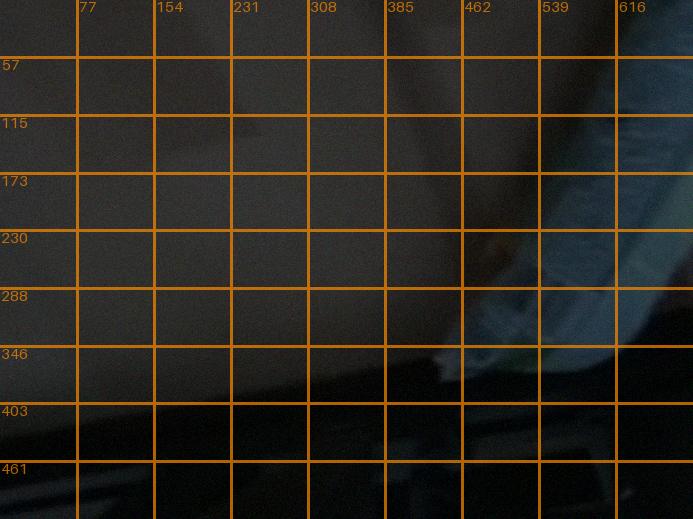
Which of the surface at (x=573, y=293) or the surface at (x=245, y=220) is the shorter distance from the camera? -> surface at (x=573, y=293)
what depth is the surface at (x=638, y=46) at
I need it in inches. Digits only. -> 6.4
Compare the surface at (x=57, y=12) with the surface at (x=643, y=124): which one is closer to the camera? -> surface at (x=643, y=124)
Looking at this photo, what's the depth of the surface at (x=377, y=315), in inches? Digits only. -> 9.7
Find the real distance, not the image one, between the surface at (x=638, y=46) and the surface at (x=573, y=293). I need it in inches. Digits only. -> 2.2
